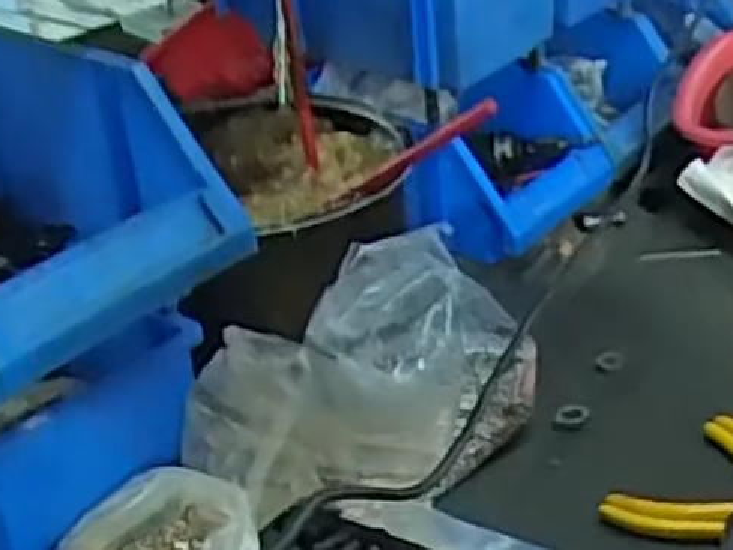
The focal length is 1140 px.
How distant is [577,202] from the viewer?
962 millimetres

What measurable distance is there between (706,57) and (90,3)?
1082 millimetres

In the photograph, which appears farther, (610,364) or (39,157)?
(610,364)

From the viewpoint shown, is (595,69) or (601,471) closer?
(601,471)

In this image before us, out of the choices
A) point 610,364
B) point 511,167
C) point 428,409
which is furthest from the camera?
point 511,167

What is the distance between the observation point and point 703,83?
3.349 ft

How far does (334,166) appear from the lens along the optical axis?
2.743 ft

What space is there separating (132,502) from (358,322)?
163 mm

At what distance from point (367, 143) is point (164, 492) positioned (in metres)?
0.329

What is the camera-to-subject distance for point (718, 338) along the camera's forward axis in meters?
0.785

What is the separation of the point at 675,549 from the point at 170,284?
30.8 cm

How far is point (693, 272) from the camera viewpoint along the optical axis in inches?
34.92

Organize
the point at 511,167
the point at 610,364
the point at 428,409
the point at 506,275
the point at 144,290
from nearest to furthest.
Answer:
the point at 144,290 → the point at 428,409 → the point at 610,364 → the point at 506,275 → the point at 511,167

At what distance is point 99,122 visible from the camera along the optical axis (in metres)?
0.610

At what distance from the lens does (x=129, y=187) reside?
23.93 inches

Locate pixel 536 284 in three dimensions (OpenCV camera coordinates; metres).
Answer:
(0.131, 0.007, 0.870)

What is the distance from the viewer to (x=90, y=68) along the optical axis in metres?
0.604

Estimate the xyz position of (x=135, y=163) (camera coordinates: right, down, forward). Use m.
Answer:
(-0.117, -0.056, 0.597)

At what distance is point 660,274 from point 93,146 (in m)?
0.470

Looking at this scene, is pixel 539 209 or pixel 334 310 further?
pixel 539 209

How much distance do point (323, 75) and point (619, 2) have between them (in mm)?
292

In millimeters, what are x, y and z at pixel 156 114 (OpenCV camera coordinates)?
(-102, -78, 573)

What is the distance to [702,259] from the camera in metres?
0.902
